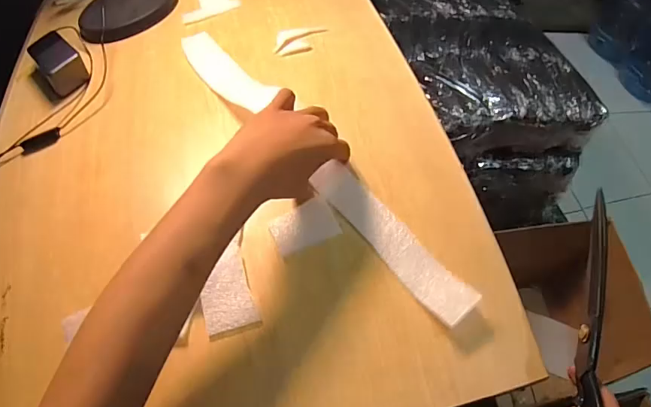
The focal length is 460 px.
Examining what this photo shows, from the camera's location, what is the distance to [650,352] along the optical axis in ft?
2.49

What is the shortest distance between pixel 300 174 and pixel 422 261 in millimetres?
134

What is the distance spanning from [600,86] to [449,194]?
1906 mm

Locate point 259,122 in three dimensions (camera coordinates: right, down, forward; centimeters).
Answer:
(-5.4, -6.8, 37.7)

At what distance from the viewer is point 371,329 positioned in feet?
1.23

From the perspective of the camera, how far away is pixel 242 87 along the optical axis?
1.731ft

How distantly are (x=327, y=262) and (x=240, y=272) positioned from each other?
0.259 ft

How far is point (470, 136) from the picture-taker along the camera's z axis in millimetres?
762

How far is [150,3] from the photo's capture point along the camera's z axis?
2.130ft

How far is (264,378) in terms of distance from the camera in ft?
1.15

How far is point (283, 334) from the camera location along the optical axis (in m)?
0.37

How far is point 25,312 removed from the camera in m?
0.39

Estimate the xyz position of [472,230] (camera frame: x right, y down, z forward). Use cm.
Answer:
(13.9, 2.3, 42.5)

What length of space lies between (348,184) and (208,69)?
0.25 m

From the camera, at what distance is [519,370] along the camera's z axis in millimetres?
352

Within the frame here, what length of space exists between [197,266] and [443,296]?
20.7 centimetres

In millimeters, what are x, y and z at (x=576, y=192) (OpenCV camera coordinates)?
(885, -74, 1475)
